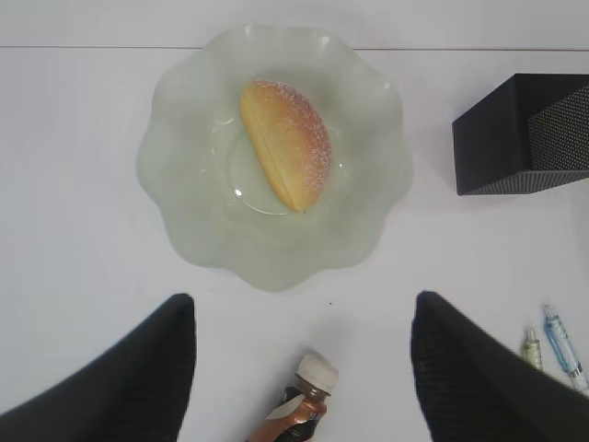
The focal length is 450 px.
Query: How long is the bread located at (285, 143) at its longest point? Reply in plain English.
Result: Physically, the bread located at (285, 143) is about 110 mm in length.
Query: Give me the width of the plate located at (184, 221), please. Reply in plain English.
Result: Width-wise, the plate located at (184, 221) comes in at 212 mm.
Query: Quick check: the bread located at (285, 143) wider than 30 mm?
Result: Yes
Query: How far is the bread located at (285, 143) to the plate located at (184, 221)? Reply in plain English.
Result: The distance from the bread located at (285, 143) to the plate located at (184, 221) is 103 mm.
